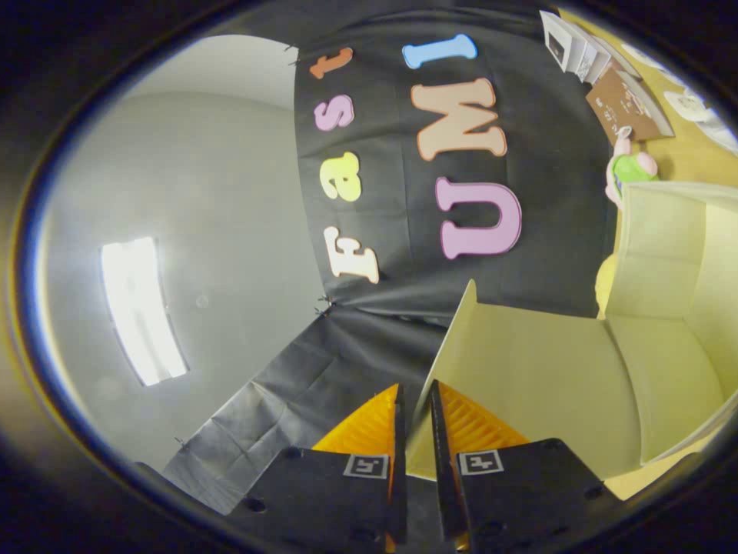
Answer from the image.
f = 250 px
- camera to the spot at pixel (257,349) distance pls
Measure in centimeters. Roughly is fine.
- 122 centimeters
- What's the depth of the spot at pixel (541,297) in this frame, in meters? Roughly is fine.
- 0.76 meters
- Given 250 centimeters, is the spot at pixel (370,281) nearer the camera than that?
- Yes
